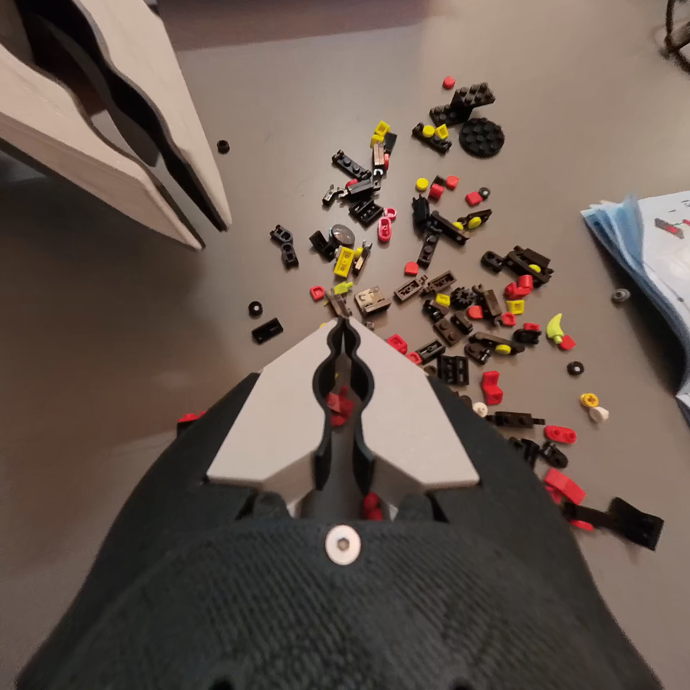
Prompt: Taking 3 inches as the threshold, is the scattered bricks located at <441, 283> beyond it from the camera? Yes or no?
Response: yes

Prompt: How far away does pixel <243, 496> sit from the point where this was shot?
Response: 2.4 inches

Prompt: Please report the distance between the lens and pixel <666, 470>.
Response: 6.2 inches

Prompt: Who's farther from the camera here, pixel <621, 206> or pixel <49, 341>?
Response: pixel <621, 206>

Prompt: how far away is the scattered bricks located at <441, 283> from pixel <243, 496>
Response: 6.1 inches

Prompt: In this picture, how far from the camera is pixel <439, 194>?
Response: 7.5 inches

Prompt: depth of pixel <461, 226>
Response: 7.2 inches

